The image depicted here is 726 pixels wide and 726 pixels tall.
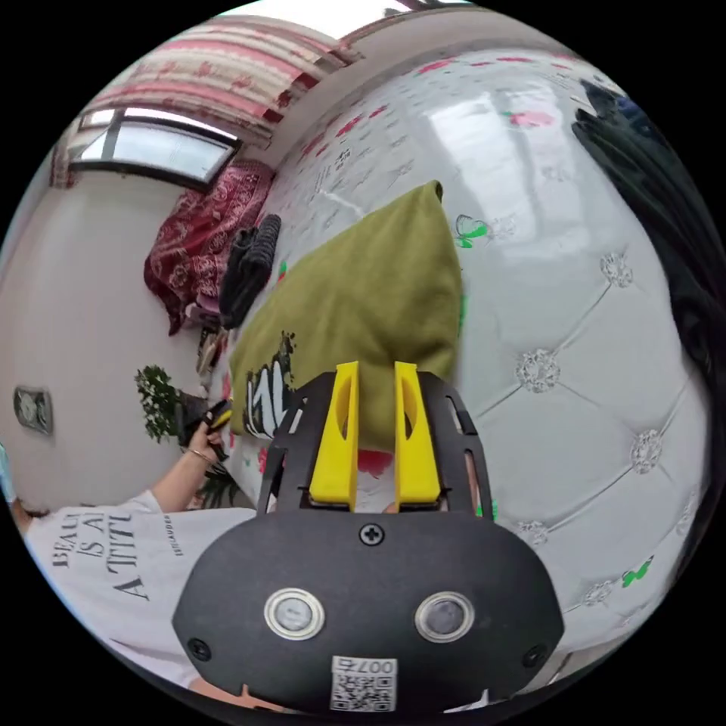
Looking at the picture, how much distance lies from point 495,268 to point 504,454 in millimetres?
223

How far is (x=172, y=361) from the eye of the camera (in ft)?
4.417

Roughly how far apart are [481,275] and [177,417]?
1606 millimetres

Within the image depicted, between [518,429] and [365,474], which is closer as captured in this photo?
[518,429]

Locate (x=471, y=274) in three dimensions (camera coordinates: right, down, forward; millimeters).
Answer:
(147, -126, 242)

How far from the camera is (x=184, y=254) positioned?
102.8 centimetres

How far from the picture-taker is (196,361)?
147.5 cm

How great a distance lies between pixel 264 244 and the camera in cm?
67.0

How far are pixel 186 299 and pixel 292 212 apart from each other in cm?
113.1

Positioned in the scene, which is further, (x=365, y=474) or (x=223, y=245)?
(x=223, y=245)

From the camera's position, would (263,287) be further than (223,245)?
No

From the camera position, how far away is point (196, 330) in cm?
148.1

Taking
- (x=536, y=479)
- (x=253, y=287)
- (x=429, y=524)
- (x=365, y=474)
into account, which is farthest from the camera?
(x=253, y=287)

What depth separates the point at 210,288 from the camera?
116.1 centimetres

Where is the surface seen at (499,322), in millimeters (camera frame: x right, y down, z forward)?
(163, -54, 214)

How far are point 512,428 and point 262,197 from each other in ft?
6.682

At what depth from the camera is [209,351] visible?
117.4 cm

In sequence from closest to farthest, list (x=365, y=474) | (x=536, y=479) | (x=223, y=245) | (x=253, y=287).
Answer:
(x=536, y=479), (x=365, y=474), (x=253, y=287), (x=223, y=245)

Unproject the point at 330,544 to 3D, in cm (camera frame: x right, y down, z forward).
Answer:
(-0.7, 4.4, 4.3)

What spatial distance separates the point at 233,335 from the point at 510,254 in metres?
1.111

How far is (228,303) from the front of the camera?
791mm

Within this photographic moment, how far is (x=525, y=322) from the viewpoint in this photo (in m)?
0.193

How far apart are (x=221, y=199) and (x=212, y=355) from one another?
1269 millimetres
